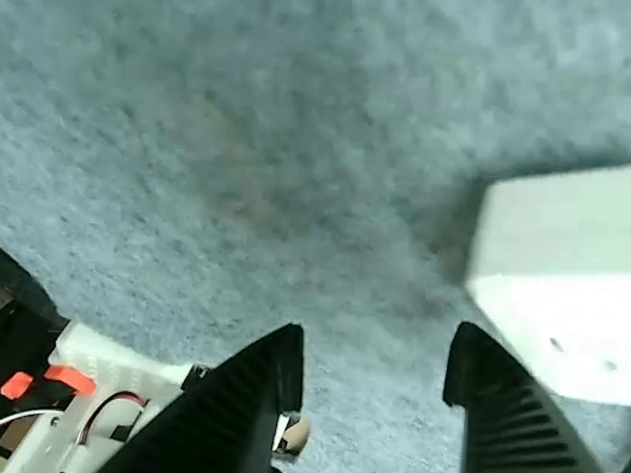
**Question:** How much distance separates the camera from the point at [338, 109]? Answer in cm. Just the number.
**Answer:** 9.7

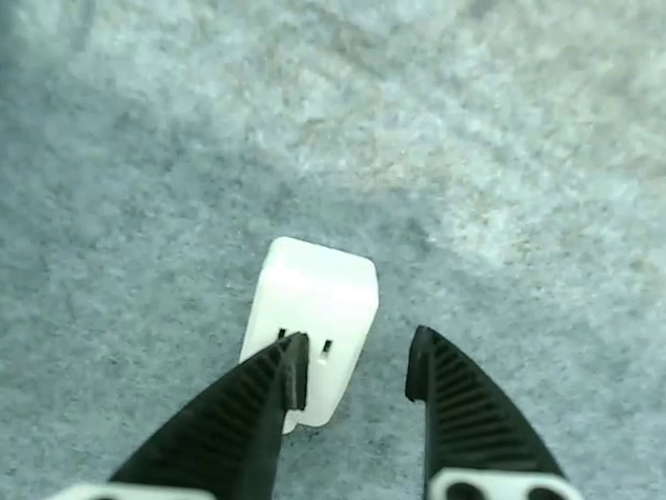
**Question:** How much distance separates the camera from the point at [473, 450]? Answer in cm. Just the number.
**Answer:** 8.3

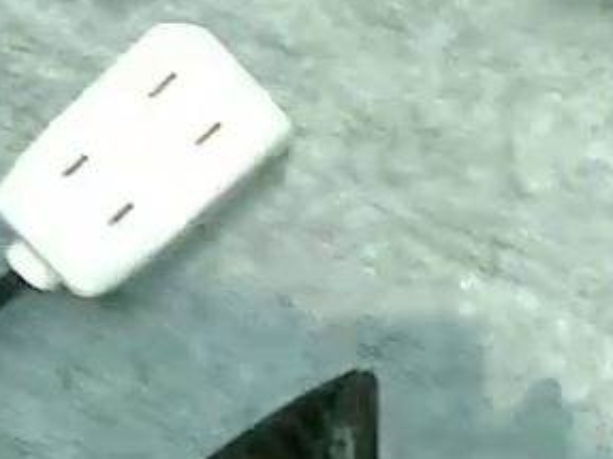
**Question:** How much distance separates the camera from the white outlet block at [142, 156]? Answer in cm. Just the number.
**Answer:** 18.1

